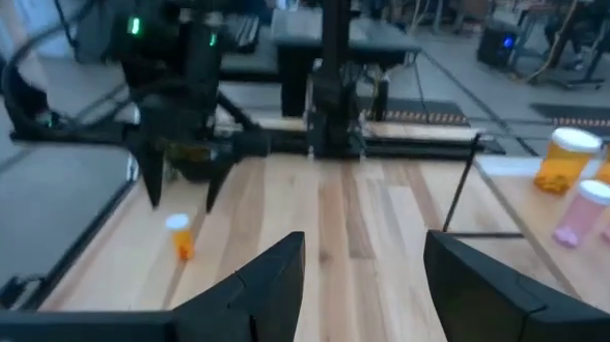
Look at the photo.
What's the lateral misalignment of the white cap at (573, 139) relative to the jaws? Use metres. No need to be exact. That's 0.25 m right.
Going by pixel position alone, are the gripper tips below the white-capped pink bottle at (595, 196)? Yes.
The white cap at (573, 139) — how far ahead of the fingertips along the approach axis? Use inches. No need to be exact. Something like 11 in.
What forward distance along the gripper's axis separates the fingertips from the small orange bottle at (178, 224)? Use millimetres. That'd be 283 mm.
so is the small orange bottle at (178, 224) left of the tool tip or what yes
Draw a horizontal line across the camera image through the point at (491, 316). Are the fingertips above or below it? The fingertips appear above the point at (491, 316) in the camera image.
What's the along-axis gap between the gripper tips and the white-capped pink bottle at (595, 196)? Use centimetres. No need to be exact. Something like 17 cm.
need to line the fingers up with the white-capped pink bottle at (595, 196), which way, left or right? Right.
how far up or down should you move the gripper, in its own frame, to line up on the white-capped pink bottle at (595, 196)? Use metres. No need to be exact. Go 0.05 m down.
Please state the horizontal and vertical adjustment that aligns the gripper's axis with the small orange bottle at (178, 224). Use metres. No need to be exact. It's 0.21 m left and 0.14 m down in the gripper's frame.
